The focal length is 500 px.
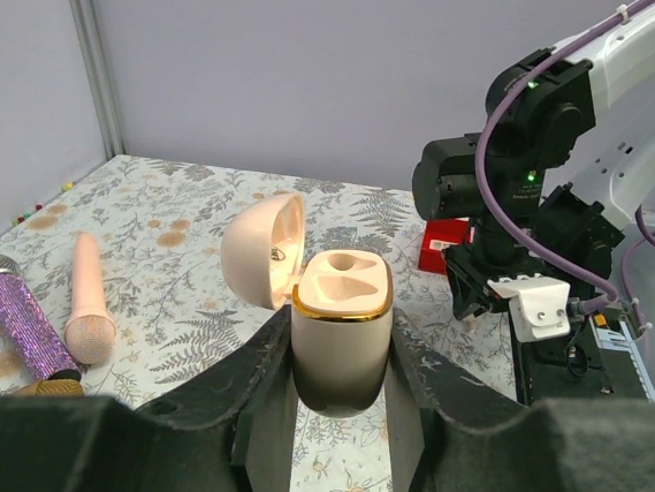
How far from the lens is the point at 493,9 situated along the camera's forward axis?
721mm

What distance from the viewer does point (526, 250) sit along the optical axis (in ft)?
1.577

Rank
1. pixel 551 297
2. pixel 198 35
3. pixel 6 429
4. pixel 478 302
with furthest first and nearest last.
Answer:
pixel 198 35
pixel 478 302
pixel 551 297
pixel 6 429

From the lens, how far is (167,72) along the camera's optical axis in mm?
879

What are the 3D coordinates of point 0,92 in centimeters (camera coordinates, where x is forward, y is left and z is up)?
(71.6, 46.1, 21.6)

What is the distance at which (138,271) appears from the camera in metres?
0.653

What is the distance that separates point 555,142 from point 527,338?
17.0cm

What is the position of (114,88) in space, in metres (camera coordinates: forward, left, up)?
(0.917, 0.386, 0.287)

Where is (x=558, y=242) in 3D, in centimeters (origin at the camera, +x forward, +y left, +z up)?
(50.7, -24.2, 0.4)

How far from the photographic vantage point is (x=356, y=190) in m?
0.857

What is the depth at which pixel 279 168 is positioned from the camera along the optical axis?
934mm

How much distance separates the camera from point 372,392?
11.0 centimetres

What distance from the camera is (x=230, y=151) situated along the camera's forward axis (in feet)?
3.074

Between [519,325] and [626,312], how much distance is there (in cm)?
25.2

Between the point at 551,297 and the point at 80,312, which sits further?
the point at 80,312

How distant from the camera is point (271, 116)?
0.882 meters

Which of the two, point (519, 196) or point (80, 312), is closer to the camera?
point (519, 196)

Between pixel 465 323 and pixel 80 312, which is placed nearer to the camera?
pixel 80 312

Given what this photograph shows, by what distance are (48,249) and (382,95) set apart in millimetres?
554

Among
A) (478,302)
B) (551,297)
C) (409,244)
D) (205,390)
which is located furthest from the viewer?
(409,244)

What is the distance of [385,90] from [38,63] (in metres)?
0.540

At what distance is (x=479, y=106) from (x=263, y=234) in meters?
0.773

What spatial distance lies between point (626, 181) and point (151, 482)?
53.8cm
